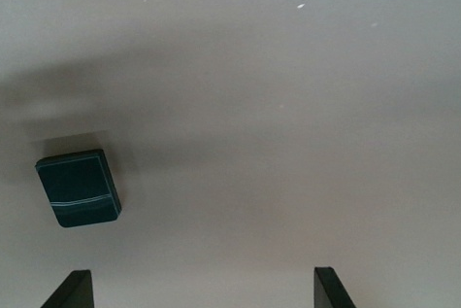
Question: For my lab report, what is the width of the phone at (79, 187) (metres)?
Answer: 0.074 m

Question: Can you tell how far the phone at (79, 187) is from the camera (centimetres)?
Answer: 40.1 cm

